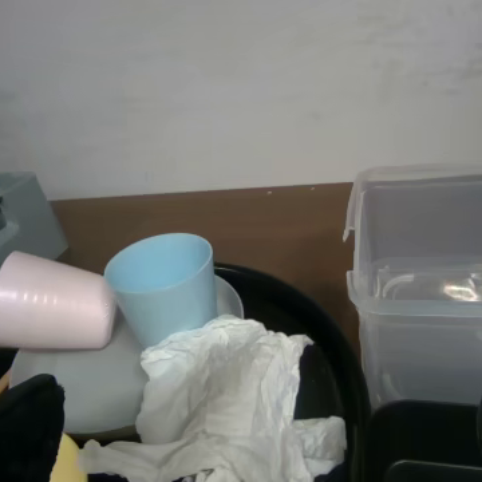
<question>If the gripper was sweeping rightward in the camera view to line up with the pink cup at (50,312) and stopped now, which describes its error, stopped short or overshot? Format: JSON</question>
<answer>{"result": "overshot"}</answer>
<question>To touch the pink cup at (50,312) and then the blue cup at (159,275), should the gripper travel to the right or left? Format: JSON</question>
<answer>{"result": "right"}</answer>
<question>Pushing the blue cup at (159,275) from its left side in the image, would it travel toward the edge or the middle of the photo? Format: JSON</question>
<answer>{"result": "the middle"}</answer>
